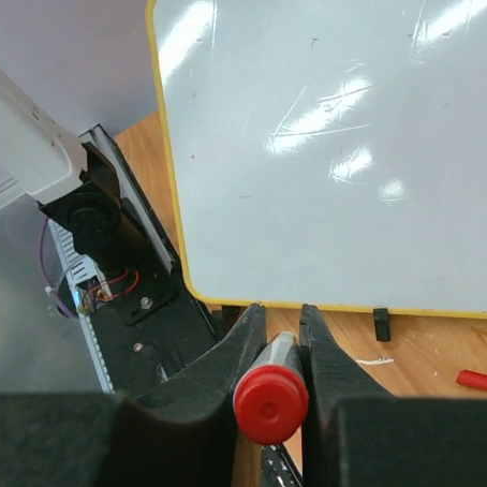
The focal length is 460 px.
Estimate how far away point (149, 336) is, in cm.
50.3
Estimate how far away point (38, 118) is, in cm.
40.5
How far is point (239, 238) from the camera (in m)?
0.42
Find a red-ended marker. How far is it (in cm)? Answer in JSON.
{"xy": [270, 399], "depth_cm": 6.9}
